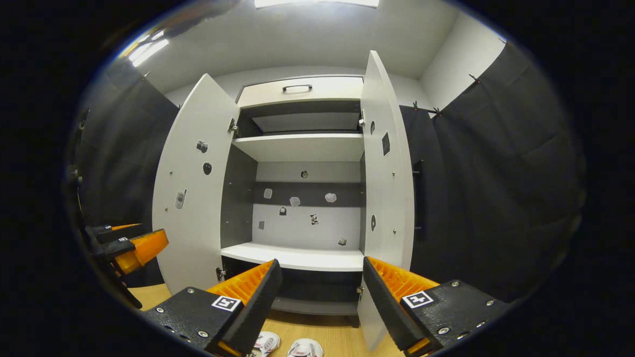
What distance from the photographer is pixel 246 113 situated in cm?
65.2

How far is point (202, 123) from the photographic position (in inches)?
15.70

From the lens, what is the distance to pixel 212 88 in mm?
406

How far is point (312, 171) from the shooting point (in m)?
0.80

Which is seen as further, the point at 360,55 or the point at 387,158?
the point at 360,55

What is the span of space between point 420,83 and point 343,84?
2074mm

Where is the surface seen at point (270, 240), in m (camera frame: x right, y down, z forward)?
(-0.222, 0.329, 0.734)

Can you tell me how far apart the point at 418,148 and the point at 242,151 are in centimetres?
105.6

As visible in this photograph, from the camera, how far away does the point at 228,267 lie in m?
0.49

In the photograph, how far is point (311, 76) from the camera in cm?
64.0

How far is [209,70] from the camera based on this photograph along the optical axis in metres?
1.76

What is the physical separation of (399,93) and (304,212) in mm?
1972

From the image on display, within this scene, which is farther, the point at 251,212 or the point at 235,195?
the point at 251,212

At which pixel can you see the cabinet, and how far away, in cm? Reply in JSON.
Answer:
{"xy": [301, 145], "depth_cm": 63.6}

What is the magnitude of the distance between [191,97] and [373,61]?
0.49 metres

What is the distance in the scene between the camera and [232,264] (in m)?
0.52

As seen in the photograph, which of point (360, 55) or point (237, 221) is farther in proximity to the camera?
point (360, 55)

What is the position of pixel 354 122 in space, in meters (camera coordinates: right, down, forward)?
(0.169, -0.293, 0.743)
